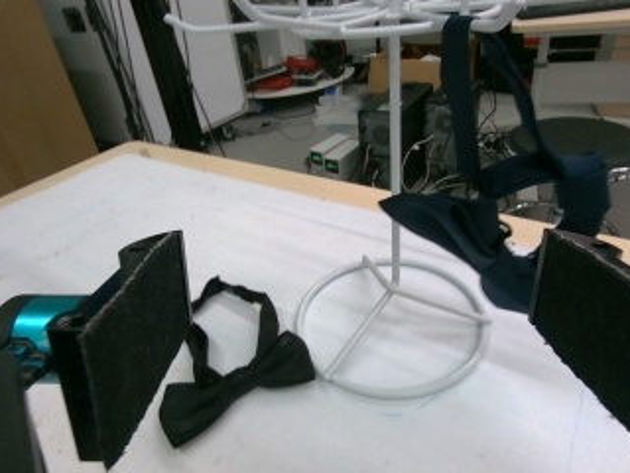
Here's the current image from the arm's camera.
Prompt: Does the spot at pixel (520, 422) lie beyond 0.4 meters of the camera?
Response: No

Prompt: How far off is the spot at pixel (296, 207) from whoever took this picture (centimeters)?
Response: ~47.0 centimeters

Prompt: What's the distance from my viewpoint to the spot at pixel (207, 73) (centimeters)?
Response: ~241.1 centimeters

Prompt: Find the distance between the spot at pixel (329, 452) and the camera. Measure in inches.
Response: ~9.3 inches

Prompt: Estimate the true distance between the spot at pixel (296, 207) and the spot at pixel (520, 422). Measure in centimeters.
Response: ~30.1 centimeters

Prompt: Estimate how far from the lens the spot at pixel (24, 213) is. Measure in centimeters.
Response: ~54.7 centimeters

